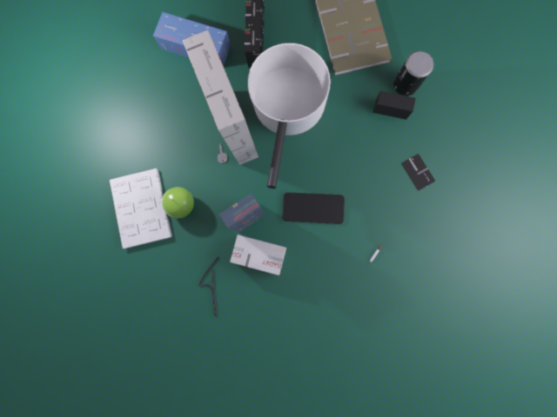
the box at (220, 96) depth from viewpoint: 30 in.
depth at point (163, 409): 38 in.
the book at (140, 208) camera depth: 40 in.
